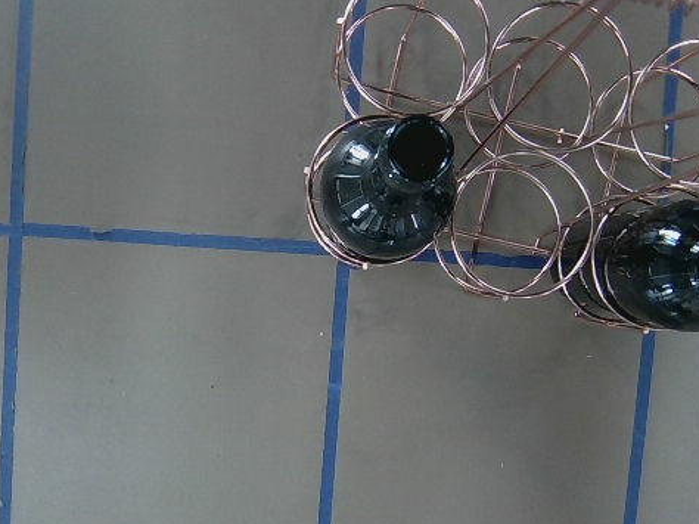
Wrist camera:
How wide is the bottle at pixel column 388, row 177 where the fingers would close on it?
Around 69 mm, I'd say.
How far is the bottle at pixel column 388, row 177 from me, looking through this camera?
It's roughly 263 mm from the lens.
